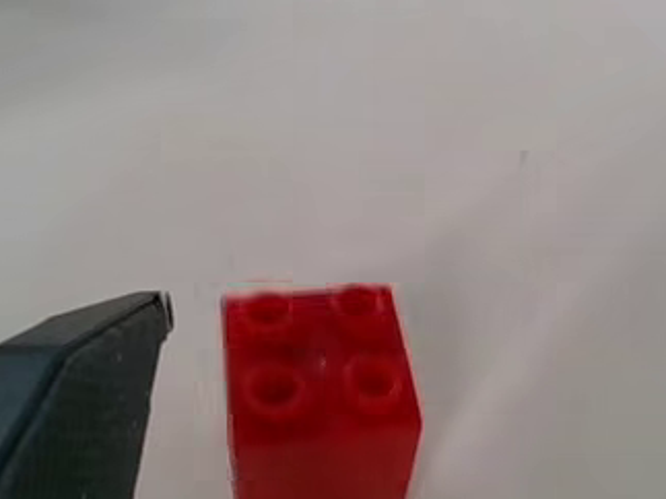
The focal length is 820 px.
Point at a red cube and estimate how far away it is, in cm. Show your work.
Location: (316, 407)
Opposite edges: (229, 422), (418, 406)
Size in pixels = sqrt((418 - 229)^2 + (422 - 406)^2) = 190 px
Physical size ≈ 3.1 cm
Depth = focal length * physical size / size in pixels = 820 * 3.1 / 190 = 13.4 cm
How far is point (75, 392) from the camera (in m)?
0.074
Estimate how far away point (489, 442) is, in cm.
17.0
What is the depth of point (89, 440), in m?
0.077
